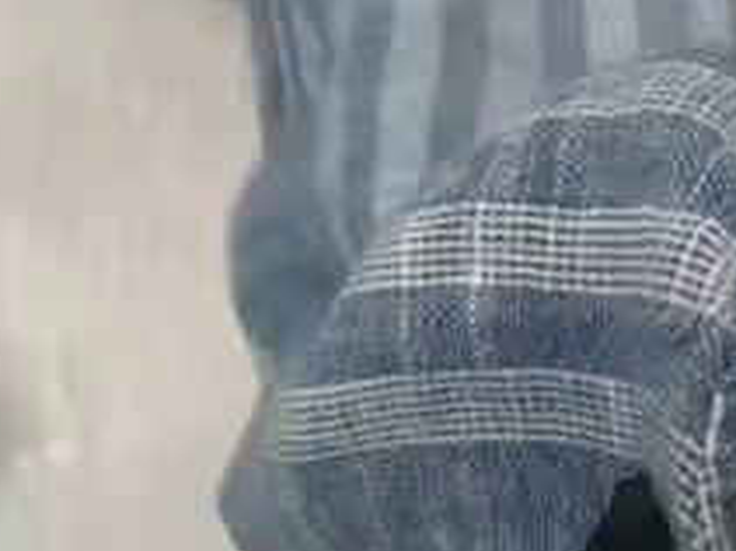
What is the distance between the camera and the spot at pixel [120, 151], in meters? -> Depth: 0.452 m.
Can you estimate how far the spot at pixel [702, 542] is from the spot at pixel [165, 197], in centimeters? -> Around 37.3 cm, point to point.
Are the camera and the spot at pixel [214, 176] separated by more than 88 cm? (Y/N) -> N.
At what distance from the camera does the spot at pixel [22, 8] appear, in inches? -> Somewhere near 18.9 in.
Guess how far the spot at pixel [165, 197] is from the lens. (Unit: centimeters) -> About 44.1 cm from the camera.
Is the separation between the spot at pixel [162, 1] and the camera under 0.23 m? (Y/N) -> N.
